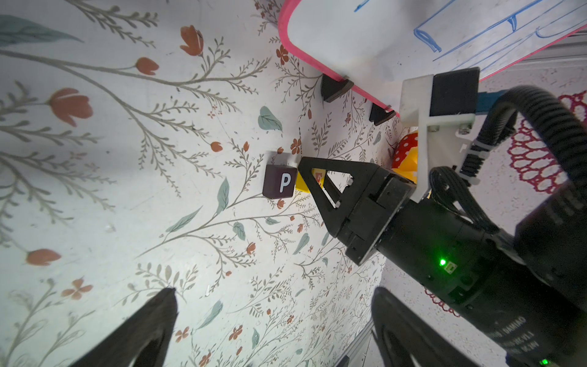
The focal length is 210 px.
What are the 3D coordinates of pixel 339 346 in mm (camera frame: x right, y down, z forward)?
(140, 358, 477)

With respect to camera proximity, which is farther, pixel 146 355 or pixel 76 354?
pixel 76 354

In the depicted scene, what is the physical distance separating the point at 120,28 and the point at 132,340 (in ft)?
0.439

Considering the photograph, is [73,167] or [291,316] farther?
[291,316]

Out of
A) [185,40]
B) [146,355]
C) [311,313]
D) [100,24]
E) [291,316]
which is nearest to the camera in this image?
[146,355]

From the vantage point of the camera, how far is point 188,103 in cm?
13.7

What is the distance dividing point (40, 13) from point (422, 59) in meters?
0.281

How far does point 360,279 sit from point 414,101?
41.5 cm

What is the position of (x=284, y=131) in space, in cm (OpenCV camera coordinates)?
(0.5, -4.6, 20.0)

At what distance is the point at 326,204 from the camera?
0.623 ft

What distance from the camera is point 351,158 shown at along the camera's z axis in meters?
0.306

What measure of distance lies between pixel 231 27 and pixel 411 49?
164 mm

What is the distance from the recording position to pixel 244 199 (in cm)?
18.8

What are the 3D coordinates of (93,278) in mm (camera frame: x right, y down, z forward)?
(-113, 55, 124)

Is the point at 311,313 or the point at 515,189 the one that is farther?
the point at 515,189

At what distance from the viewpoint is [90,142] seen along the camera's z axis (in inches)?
4.30

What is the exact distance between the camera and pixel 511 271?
4.84 inches

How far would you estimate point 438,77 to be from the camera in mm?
150

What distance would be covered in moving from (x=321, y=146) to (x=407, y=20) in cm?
12.7

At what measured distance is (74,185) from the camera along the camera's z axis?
0.109 metres

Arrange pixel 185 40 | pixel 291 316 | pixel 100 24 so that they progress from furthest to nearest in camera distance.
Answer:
pixel 291 316 > pixel 185 40 > pixel 100 24

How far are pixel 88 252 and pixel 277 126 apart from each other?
15.7 cm

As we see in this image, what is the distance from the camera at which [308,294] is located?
314 millimetres
